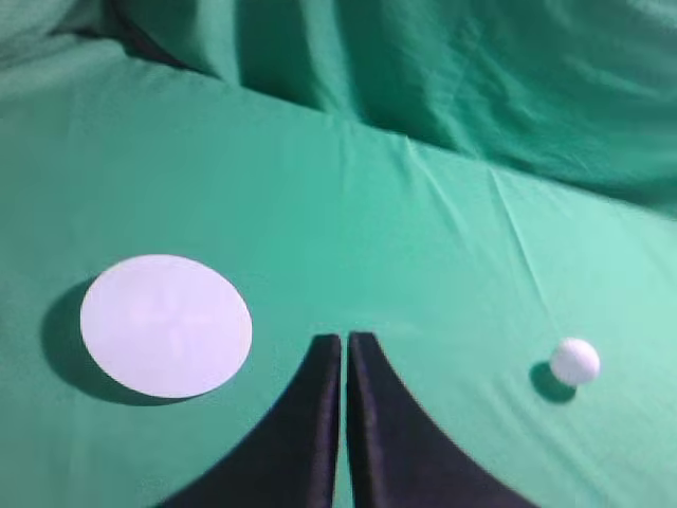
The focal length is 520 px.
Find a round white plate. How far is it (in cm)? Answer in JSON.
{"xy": [166, 324], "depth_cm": 36.7}
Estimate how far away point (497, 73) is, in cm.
69.8
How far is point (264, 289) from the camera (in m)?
0.43
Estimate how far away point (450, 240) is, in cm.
57.2
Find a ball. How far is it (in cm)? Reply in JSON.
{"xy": [574, 362], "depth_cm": 43.4}
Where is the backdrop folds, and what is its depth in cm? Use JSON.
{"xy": [444, 74], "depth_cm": 69.9}
